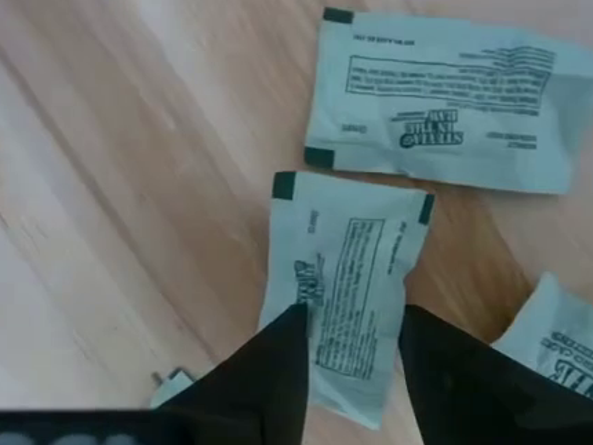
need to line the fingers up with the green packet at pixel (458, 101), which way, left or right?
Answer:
right
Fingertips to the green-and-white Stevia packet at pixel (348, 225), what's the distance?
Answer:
27 millimeters
